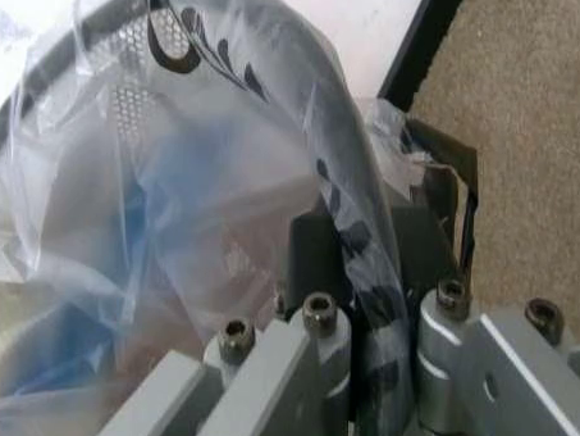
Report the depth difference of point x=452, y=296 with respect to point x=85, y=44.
-7.2 centimetres
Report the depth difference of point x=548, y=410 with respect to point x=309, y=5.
-34.7 centimetres
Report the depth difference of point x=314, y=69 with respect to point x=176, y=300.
-8.3 centimetres
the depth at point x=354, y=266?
9.8 centimetres
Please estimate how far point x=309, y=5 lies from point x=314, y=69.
33.4 centimetres
